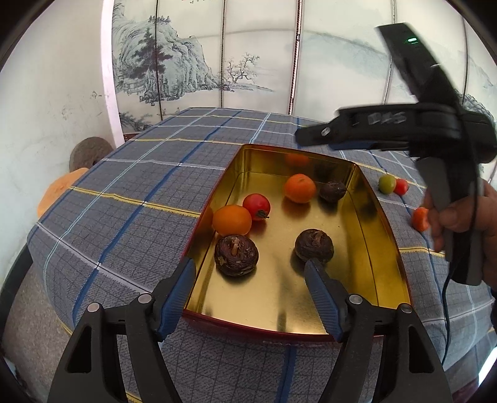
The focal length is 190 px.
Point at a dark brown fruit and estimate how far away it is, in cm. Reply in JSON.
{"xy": [333, 191], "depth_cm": 23.4}
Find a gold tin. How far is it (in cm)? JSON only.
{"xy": [385, 229], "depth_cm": 15.5}
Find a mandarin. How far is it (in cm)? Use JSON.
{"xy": [299, 188], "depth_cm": 22.6}
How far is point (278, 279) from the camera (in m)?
0.17
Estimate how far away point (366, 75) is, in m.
0.63
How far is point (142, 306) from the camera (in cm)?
6.3
